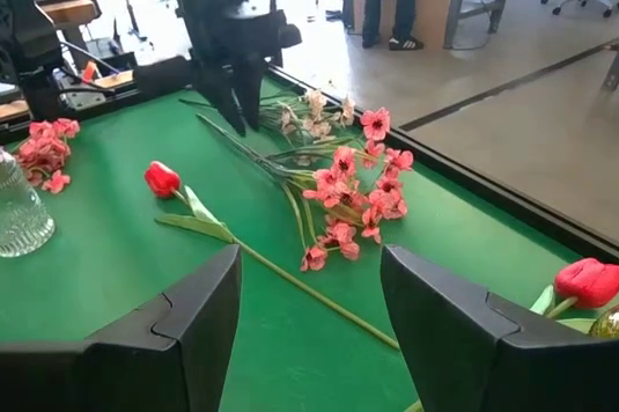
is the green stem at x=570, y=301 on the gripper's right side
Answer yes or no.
yes

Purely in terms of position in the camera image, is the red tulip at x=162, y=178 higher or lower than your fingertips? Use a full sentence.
In the camera image, the red tulip at x=162, y=178 appears higher than the fingertips.

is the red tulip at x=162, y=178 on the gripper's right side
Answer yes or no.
no

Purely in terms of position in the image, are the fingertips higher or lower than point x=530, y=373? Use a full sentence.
In the image, the fingertips appear higher than point x=530, y=373.

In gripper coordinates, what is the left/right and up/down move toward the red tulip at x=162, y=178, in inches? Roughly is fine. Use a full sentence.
In the end effector's frame, pointing the fingers straight at the red tulip at x=162, y=178 calls for a shift of 6 in left and 3 in down.

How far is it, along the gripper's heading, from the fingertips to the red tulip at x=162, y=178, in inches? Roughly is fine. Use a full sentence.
Moving straight along its axis, the tool tip reaches the level of the red tulip at x=162, y=178 after 12 in.

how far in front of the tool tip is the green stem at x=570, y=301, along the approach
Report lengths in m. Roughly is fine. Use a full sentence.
Looking down the gripper's axis, the fingertips are behind the green stem at x=570, y=301 by 0.14 m.

